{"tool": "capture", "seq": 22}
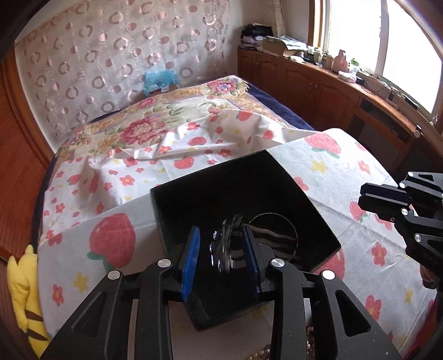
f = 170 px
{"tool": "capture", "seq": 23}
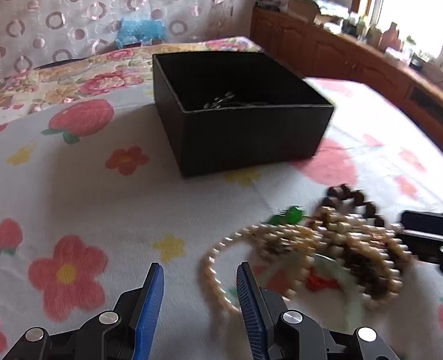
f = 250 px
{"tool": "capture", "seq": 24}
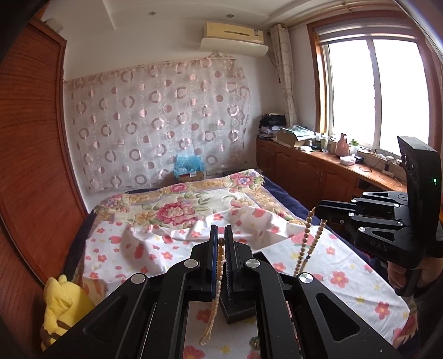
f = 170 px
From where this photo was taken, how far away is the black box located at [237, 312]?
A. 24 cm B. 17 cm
A.
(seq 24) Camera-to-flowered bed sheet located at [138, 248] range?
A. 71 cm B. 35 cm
A.
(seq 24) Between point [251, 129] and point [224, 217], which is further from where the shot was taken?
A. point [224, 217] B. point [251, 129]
B.
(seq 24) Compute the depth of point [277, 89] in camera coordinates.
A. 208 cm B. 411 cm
A.
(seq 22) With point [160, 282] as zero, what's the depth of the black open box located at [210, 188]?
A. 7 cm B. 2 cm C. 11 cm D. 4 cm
C.
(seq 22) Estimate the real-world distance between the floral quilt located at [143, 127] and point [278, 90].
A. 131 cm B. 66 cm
A.
